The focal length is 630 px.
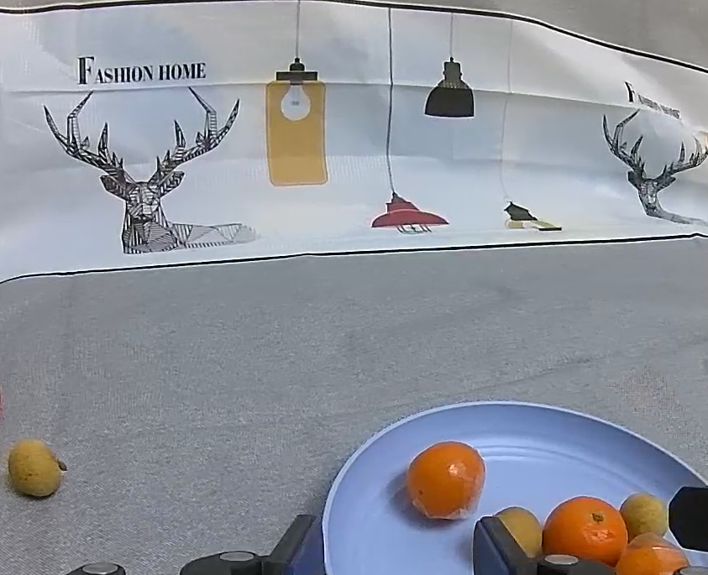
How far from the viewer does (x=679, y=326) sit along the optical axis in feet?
1.584

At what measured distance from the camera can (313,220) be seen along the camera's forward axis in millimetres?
603

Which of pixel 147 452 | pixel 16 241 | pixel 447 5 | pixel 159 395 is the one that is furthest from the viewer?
pixel 447 5

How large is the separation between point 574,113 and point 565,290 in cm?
29.1

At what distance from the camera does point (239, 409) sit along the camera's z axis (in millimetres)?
340

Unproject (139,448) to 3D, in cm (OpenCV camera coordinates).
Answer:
(-11.1, 8.0, 30.1)

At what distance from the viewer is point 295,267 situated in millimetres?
516

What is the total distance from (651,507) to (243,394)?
228 mm

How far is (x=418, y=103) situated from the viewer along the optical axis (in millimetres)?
653

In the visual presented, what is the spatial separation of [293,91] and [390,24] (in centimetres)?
12.6

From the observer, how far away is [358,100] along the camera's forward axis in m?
0.636

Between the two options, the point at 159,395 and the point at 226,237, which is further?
the point at 226,237

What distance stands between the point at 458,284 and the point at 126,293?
0.868 feet

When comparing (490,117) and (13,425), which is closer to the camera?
(13,425)

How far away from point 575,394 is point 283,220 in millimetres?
330

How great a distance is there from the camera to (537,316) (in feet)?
1.546

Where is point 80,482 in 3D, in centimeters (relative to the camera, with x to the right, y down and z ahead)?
(-13.5, 9.0, 27.3)

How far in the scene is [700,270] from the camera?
61.5 centimetres

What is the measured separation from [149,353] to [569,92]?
1.849 feet

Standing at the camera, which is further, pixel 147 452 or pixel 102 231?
pixel 102 231

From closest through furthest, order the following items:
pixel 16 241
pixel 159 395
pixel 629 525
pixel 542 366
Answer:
pixel 629 525
pixel 159 395
pixel 542 366
pixel 16 241

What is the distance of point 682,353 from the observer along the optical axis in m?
0.441

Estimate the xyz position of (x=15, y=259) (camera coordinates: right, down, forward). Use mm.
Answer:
(-296, -33, 491)
